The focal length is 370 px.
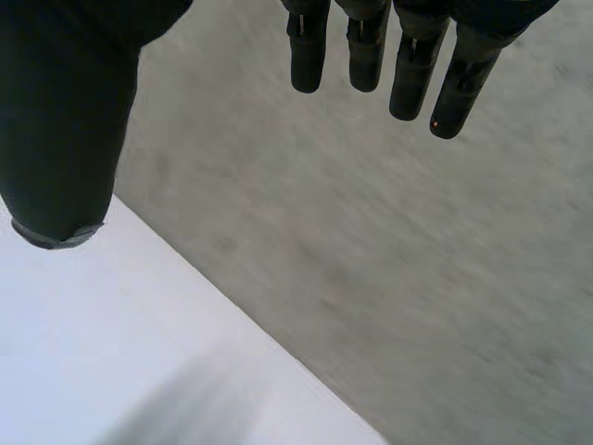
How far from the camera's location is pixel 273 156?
0.612 m

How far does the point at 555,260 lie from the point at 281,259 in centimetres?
41.7

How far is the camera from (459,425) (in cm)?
58.0

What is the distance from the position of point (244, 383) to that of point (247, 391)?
0.043 ft

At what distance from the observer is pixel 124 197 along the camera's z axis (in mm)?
679

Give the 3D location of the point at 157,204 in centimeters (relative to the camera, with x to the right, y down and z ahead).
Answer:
(-24.7, -2.7, 66.6)

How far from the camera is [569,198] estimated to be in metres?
0.524

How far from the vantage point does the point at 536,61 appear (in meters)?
0.519

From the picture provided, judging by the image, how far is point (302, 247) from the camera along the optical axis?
61.4cm

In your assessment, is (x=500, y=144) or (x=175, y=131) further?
(x=175, y=131)

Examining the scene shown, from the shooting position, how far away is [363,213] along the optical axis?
1.929ft

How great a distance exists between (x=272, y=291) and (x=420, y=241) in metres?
0.257

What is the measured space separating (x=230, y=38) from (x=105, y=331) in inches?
19.29

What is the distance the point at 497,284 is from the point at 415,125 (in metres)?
0.272

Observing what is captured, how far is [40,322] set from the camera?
348 mm

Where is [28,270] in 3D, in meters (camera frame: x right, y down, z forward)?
(-0.285, 0.055, 0.389)

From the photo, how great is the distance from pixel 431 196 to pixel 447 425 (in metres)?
0.372

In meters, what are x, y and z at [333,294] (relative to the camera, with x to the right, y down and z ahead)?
(0.066, 0.125, 0.609)

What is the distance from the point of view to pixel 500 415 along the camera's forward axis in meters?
0.565
